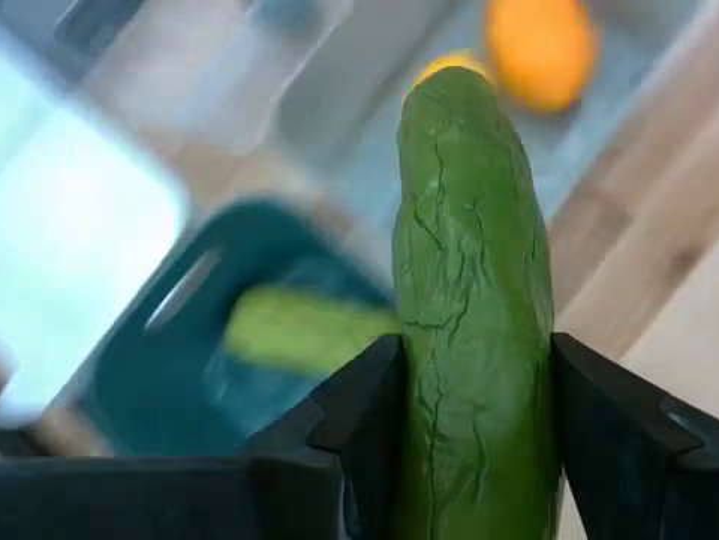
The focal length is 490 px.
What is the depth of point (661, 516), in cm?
6.0
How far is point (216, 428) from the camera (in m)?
0.28
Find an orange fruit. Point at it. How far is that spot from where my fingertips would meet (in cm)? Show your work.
Where the fingertips would meet: pixel (474, 360), depth: about 11.0 cm
Orange fruit: pixel (539, 30), depth: about 24.8 cm
Forward = object depth - fingertip depth = 24.8 - 11.0 = 13.8 cm
Right of the fingertips: about 4.6 cm
Down from the fingertips: about -14.5 cm
Straight-line distance = sqrt(forward^2 + right^2 + down^2) = sqrt(13.8^2 + 4.6^2 + (-14.5)^2) = 20.5 cm
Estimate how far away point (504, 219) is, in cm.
10.3
